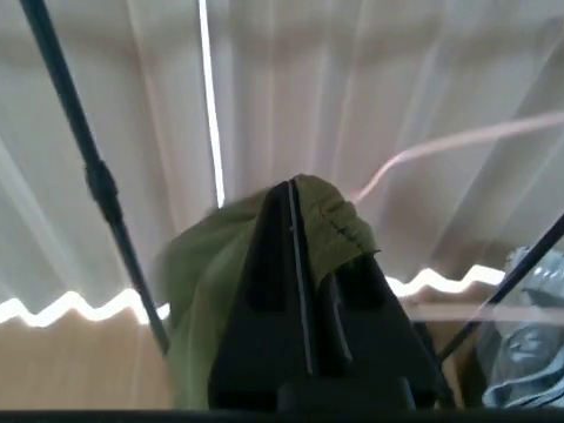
Operator: What's the range from the camera to point (x=428, y=114)? (in centimeters) Just the number.
Robot: 77.8
Operator: What distance separates point (x=462, y=391) from the camera? (in centimeters) Just the number.
Robot: 107.6
Operator: Nearer to camera: point (x=1, y=73), or point (x=434, y=266)?
Robot: point (x=1, y=73)
